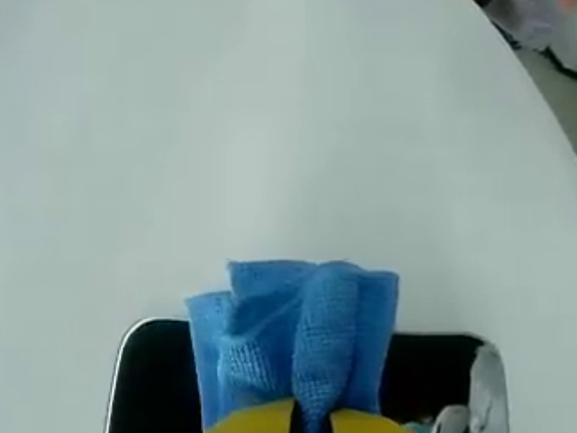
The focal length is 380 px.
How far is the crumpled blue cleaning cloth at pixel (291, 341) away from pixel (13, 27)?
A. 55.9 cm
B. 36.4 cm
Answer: A.
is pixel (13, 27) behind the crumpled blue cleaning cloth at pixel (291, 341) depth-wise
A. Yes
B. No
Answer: A.
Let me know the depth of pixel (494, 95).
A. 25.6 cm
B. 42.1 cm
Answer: A.
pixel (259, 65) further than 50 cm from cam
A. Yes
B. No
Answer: B.
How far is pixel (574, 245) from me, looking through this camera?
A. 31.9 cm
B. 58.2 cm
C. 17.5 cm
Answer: C.
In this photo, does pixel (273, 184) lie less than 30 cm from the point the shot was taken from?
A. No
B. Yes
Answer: B.
